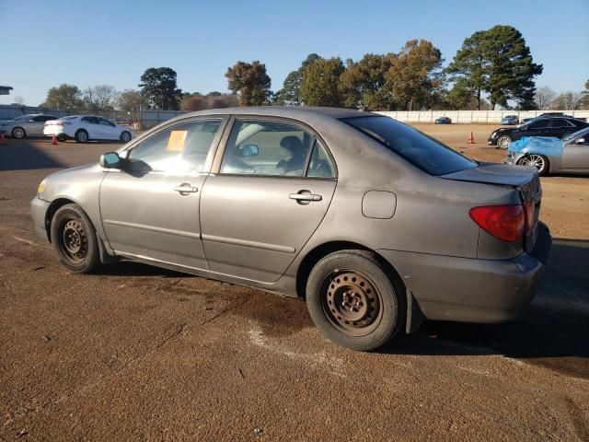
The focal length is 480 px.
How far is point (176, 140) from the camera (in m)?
4.219
